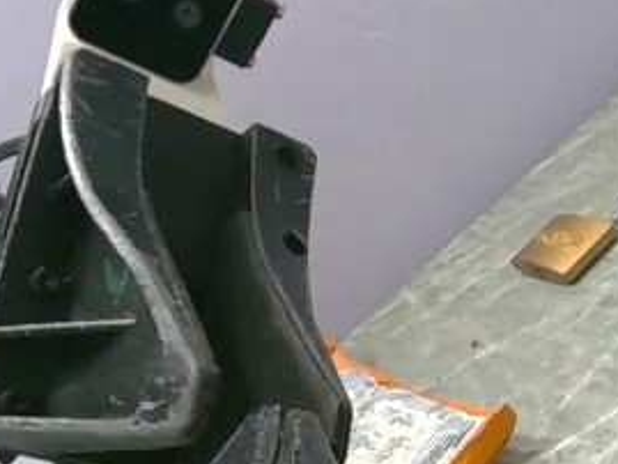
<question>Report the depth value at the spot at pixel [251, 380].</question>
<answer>About 19.4 cm.</answer>
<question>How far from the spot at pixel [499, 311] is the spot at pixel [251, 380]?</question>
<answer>Close to 48.1 cm.</answer>
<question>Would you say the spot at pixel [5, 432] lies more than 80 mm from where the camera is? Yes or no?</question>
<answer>yes</answer>
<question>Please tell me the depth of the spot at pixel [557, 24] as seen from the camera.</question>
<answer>Roughly 83.8 cm.</answer>
